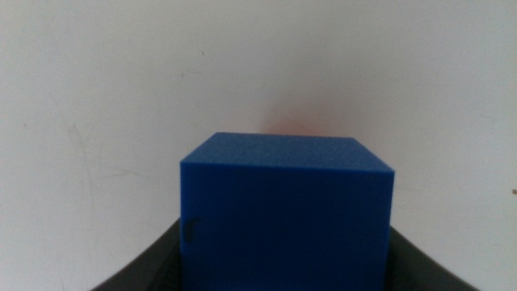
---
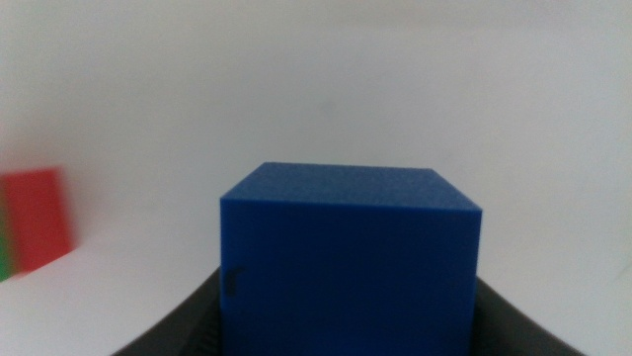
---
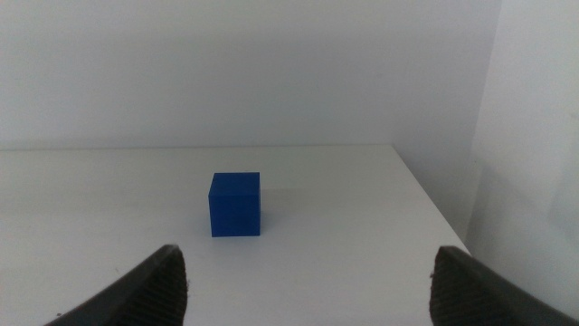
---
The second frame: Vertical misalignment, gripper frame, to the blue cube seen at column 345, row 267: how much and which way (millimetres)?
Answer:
21 millimetres up.
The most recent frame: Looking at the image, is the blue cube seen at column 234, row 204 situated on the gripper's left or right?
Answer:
Left.
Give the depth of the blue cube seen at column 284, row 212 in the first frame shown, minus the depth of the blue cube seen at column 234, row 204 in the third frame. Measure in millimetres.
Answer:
-311 millimetres.
